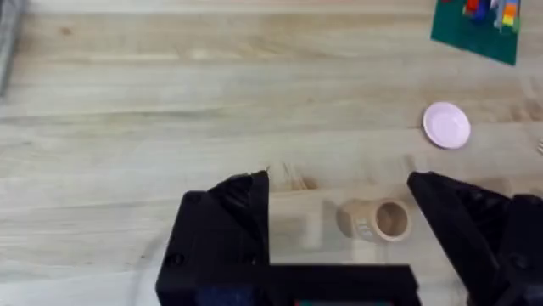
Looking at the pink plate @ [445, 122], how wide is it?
Roughly 7.9 centimetres
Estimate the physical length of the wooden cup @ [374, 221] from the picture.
Roughly 10.0 centimetres
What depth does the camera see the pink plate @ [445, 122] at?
Roughly 50.9 centimetres
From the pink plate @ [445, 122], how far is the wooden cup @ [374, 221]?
Roughly 23.4 centimetres
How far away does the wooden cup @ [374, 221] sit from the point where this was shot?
Roughly 40.1 centimetres
